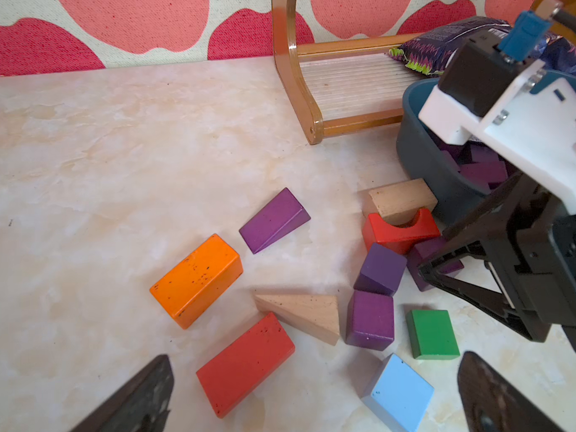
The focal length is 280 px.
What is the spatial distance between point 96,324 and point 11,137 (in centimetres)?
25.0

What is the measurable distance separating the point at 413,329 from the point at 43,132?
0.43m

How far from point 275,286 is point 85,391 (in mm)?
139

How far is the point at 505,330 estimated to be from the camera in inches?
8.47

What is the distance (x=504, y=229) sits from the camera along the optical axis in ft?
0.41

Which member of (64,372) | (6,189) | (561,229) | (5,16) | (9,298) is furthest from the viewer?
(5,16)

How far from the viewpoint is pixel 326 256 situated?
0.25 m

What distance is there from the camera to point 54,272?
0.814ft

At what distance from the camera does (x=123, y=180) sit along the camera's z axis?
302 mm

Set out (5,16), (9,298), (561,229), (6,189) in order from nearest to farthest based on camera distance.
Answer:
(561,229)
(9,298)
(6,189)
(5,16)

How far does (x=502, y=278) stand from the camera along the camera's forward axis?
0.422ft

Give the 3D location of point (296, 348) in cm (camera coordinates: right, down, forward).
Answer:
(0.7, 9.1, 21.2)

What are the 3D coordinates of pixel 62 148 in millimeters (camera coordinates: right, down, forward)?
(-243, -70, 327)

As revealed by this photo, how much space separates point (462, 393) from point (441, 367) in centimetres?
13.5

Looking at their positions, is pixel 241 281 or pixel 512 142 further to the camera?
pixel 241 281

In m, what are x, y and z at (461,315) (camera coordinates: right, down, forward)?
(0.143, 0.076, 0.222)

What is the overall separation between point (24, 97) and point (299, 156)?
353 millimetres

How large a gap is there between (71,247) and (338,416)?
251mm

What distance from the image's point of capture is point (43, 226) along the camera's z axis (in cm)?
27.2

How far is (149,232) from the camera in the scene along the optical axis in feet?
0.88

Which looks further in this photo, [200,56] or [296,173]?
[200,56]

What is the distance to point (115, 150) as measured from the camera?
325mm

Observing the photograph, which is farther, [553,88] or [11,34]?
[11,34]
